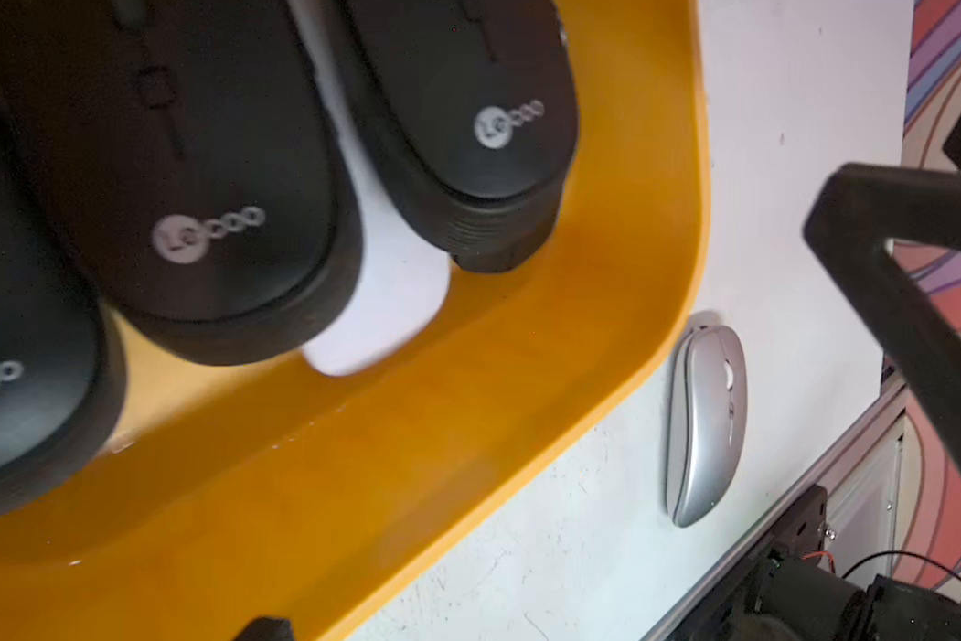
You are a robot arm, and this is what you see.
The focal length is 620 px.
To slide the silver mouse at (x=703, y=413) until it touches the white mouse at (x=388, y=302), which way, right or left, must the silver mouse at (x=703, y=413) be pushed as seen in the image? left
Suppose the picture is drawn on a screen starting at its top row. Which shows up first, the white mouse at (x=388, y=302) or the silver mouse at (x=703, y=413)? the white mouse
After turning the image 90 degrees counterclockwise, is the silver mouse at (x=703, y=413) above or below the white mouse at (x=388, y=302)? above
